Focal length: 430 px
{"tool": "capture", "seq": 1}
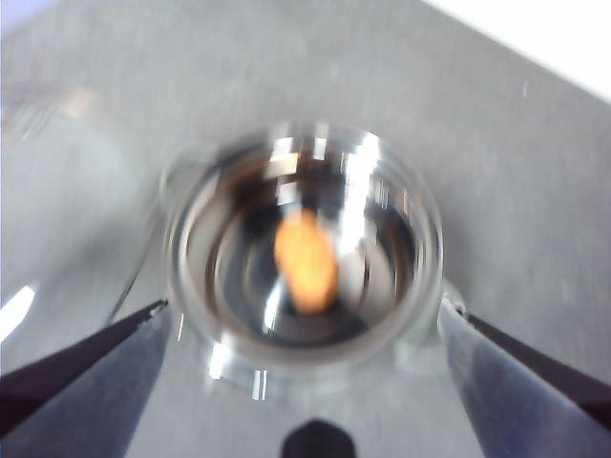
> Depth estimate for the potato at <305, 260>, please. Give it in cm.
Seen from the camera, the potato at <305, 260> lies at a depth of 43.3 centimetres.
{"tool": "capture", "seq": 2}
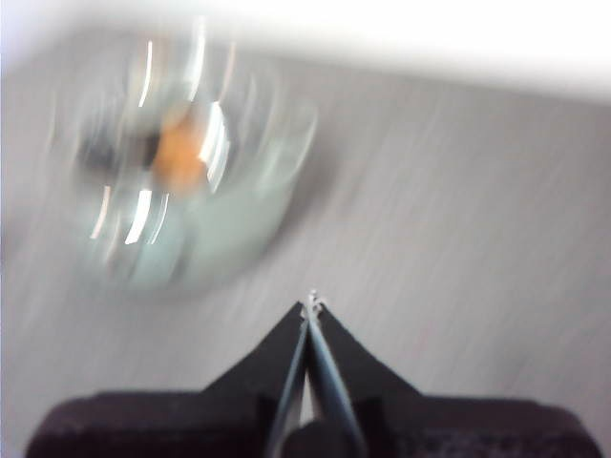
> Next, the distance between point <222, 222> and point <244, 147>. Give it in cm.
Measured in 3D, the distance from point <222, 222> to point <244, 147> is 8.3 centimetres.
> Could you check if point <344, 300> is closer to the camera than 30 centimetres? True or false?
false
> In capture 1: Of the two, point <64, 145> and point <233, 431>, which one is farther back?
Checking point <64, 145> against point <233, 431>, the farther from the camera turns out to be point <64, 145>.
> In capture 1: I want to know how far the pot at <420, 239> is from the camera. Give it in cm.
The picture puts the pot at <420, 239> at a depth of 37.1 centimetres.
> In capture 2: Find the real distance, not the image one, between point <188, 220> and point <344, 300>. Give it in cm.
Measured in 3D, the distance from point <188, 220> to point <344, 300> is 18.1 centimetres.
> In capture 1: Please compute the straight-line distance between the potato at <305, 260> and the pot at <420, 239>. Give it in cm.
Between the potato at <305, 260> and the pot at <420, 239>, the distance is 12.0 centimetres.
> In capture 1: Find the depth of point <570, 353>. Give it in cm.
Relative to the camera, point <570, 353> sits at a depth of 45.5 centimetres.
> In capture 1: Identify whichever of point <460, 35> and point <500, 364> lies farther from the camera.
Of point <460, 35> and point <500, 364>, the one with the larger depth is point <460, 35>.
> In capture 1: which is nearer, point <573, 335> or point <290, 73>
The nearer to the camera, of point <573, 335> and point <290, 73>, is point <573, 335>.
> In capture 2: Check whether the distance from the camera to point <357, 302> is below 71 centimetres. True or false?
true
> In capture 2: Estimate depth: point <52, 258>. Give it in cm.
Point <52, 258> sits 51.0 centimetres from the camera.
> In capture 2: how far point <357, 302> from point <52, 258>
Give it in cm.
Measured point to point, point <357, 302> and point <52, 258> are 36.2 centimetres apart.
